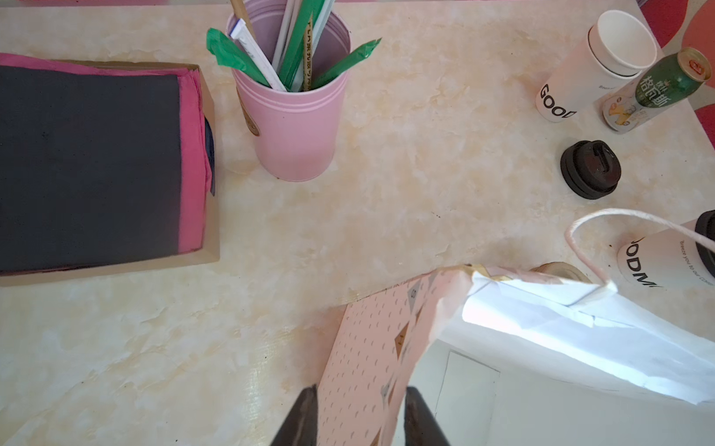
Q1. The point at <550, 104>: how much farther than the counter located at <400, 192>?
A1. 6.5 cm

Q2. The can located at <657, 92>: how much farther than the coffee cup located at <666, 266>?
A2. 5.9 cm

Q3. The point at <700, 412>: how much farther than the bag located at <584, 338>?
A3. 3.6 cm

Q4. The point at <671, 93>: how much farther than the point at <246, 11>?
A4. 18.1 cm

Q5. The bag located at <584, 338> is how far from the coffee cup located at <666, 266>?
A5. 38.2 cm

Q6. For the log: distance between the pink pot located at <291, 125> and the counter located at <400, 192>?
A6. 18.5 cm

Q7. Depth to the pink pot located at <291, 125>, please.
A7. 28.1 cm

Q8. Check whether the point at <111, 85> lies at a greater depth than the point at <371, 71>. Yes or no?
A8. No

